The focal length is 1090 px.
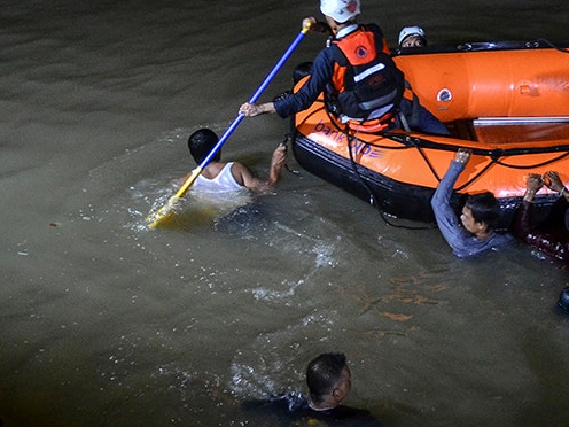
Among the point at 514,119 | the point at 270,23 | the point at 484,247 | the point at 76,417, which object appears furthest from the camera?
the point at 270,23

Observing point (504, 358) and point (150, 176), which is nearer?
point (504, 358)

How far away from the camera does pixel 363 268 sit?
18.0 feet

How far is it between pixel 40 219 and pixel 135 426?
181 cm

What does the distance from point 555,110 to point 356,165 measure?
1.55 metres

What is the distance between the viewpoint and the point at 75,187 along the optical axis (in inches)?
246

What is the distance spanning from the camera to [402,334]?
5.00 metres

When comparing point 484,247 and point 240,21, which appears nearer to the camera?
point 484,247

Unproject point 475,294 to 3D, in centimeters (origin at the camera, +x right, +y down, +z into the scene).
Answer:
(93, 39, 526)

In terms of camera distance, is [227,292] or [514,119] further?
[514,119]

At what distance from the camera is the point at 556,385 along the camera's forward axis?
4.64 metres

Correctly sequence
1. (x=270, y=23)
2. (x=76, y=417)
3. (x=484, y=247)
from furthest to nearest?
(x=270, y=23) → (x=484, y=247) → (x=76, y=417)

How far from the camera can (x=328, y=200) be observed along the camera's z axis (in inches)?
239

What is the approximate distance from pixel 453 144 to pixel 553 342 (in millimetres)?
1304

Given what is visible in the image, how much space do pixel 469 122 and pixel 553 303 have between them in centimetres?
183

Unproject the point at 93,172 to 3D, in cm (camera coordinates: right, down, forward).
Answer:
(-111, -24, 641)

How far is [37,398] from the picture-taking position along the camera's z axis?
15.3 ft

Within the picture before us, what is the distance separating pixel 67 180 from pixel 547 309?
9.35 ft

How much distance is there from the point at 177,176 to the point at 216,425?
2.16 m

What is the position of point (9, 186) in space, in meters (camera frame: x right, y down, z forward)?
(-1.56, -0.16, 6.29)

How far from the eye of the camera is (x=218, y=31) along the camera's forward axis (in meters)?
8.26

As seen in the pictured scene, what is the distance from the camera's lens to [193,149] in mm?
5905

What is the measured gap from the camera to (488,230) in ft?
17.9
